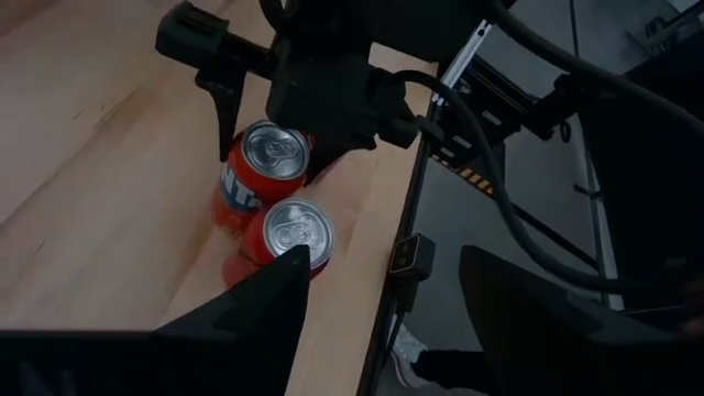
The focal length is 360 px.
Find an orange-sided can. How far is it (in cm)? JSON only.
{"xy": [294, 224], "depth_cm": 25.8}
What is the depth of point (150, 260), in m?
0.313
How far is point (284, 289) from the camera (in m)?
0.079
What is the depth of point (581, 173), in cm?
264.5
